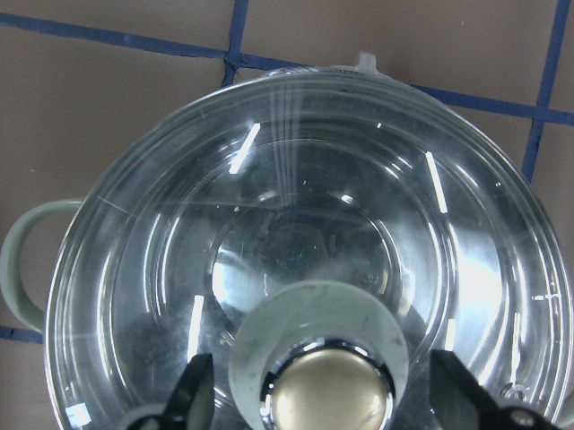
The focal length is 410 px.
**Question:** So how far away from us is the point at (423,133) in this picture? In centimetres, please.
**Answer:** Around 19.2 centimetres.

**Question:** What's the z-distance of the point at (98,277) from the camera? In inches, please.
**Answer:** Estimated at 7.5 inches.

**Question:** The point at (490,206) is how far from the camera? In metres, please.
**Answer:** Somewhere near 0.197 metres.

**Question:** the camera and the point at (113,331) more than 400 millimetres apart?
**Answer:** No

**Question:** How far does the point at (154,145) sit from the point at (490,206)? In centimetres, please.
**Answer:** approx 15.8 centimetres

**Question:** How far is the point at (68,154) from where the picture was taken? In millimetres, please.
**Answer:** Looks like 308 millimetres.

